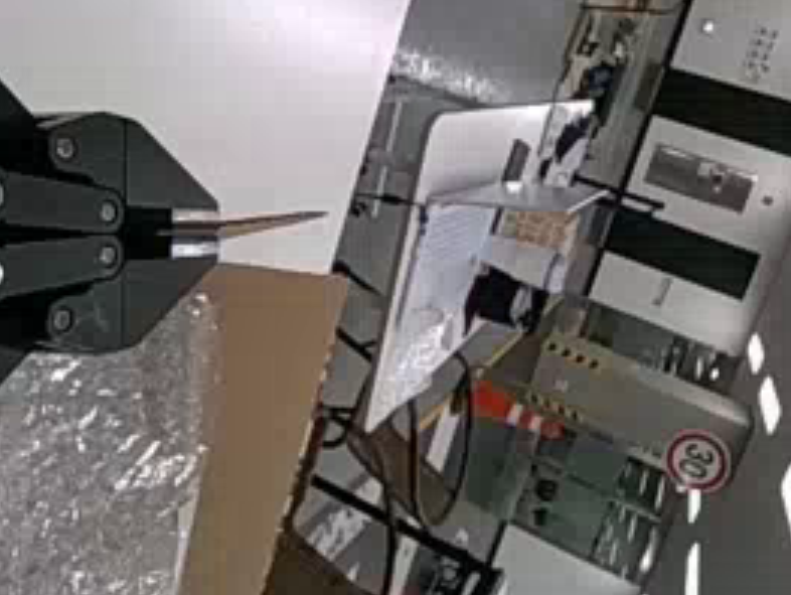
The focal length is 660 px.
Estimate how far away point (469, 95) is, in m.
3.151
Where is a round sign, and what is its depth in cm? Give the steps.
Position in the image: (698, 463)
Edge pixels: (665, 462), (729, 462)
Size in the image = 729 − 665 = 64 px
Actual size ≈ 43.5 cm
Distance from the camera = focal length × actual size / size in the image = 660 × 43.5 / 64 = 448.6 cm
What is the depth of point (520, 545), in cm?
1050.0
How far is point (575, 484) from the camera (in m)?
10.643
